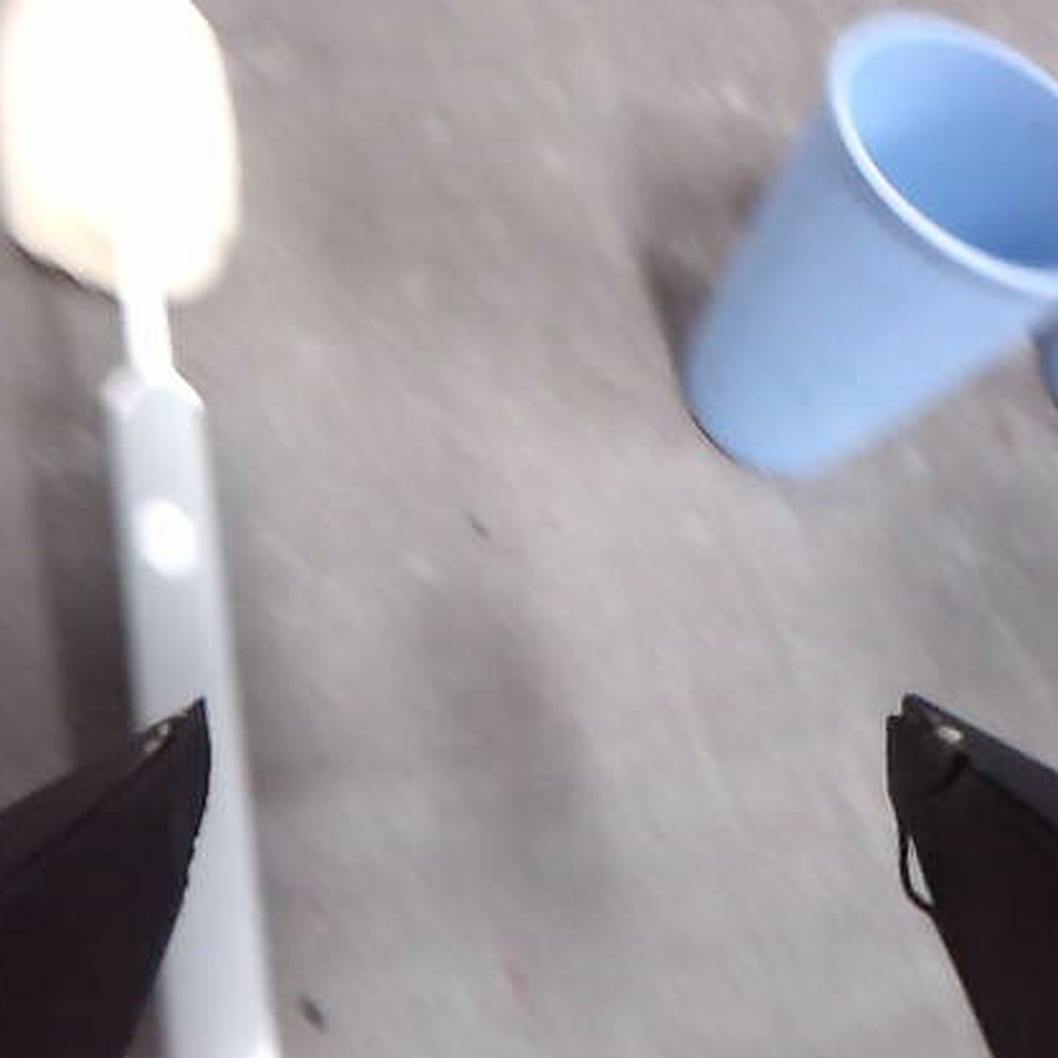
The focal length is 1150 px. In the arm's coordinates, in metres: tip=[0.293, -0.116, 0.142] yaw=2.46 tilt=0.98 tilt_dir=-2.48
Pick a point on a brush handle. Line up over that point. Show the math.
Brush handle: pixel (178, 638)
Where the gripper would land: (346, 974)
Gap right in the image: about -0.044 m
Gap up in the image: about 0.061 m
Image right, in the arm's axes = (cos(yaw), sin(yaw)) = (cos(2.46), sin(2.46)) = (-0.777, 0.630)
Image up, in the arm's axes = (-sin(yaw), cos(yaw)) = (-0.630, -0.777)
Move = gap right * image right + gap up * image up = -0.044 * (-0.777, 0.630) + 0.061 * (-0.630, -0.777) = (-0.004, -0.075) m
Goal = tip + move = (0.293, -0.116) + (-0.004, -0.075) = (0.289, -0.191) m
Distance to move = sqrt((-0.004)^2 + (-0.075)^2) = 0.075 m
Lined up already (within 0.02 m)? 0.075 >= 0.02, so no
